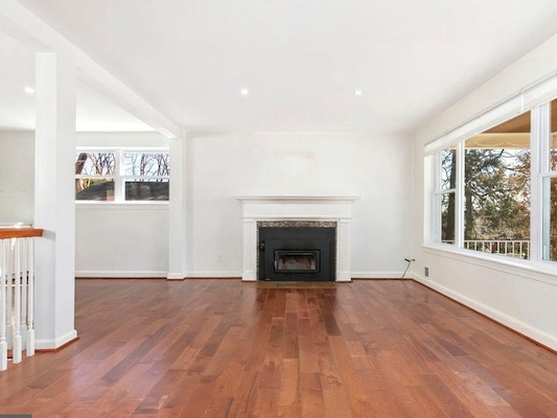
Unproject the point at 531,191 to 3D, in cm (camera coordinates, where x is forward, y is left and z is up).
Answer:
(312, -219, 15)

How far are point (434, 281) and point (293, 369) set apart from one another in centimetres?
339

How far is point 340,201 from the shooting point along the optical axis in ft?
19.0

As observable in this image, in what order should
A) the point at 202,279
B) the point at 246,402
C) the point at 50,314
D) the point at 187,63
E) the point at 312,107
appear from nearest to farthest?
the point at 246,402 < the point at 50,314 < the point at 187,63 < the point at 312,107 < the point at 202,279

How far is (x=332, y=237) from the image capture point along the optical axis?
583cm

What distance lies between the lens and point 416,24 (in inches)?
103

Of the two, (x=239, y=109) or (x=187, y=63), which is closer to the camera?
(x=187, y=63)

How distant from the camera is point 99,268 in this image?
618 cm

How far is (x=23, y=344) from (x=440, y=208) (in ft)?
16.4

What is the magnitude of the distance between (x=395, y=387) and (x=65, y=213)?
108 inches

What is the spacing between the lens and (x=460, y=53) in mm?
3077

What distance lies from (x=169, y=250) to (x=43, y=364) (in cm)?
334

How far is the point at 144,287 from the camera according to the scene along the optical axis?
5332 millimetres

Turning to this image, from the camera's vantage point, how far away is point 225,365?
2.51 meters

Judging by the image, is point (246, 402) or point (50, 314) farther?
point (50, 314)

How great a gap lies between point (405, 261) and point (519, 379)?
3.86 metres

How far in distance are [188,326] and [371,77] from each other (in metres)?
2.95

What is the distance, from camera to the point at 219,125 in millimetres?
5664

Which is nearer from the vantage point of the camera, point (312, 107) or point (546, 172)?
point (546, 172)

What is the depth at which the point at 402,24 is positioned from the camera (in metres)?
2.62

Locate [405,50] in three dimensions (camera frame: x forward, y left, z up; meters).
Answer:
(3.03, -1.05, 1.30)

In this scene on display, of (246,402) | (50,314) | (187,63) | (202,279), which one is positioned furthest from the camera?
(202,279)

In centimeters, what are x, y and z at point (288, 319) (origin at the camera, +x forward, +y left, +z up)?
(365, -11, -109)
